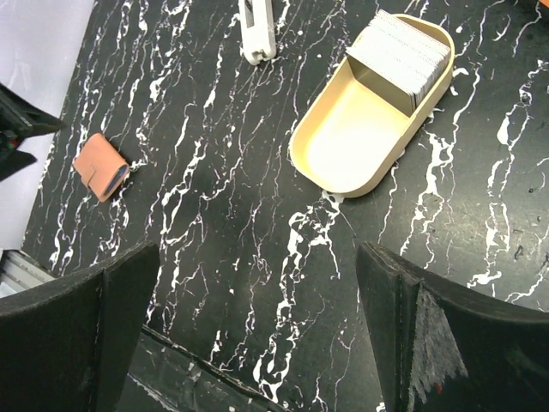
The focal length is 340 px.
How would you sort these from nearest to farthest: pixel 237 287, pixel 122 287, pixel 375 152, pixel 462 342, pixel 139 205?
pixel 462 342
pixel 122 287
pixel 375 152
pixel 237 287
pixel 139 205

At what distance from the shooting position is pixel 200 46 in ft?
1.71

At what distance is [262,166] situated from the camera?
0.43 meters

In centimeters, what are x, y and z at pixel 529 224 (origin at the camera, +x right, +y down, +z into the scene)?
(22.6, 1.4, 29.7)

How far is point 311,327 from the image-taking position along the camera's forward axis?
372mm

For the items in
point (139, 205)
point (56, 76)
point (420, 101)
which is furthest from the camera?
point (56, 76)

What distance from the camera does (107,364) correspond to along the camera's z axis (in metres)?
0.11

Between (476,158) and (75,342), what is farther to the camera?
(476,158)

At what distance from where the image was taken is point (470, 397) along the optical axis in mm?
72

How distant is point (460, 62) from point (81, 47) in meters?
0.69

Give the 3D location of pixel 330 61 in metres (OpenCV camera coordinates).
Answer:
(0.068, -0.181, 0.413)

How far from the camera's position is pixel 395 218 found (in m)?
0.35

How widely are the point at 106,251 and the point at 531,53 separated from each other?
60.7 centimetres

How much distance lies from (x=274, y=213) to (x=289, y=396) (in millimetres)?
208

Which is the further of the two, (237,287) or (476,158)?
(237,287)

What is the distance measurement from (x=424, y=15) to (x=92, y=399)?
1.443 feet

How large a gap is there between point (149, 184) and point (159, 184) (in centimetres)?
2.2

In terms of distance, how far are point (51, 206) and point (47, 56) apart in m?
0.30

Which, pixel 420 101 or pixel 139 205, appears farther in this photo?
pixel 139 205

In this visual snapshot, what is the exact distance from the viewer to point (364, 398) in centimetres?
33.6

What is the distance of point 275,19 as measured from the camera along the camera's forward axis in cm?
46.2

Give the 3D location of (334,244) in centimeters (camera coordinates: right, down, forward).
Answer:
(6.6, 3.9, 37.6)

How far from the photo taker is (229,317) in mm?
423
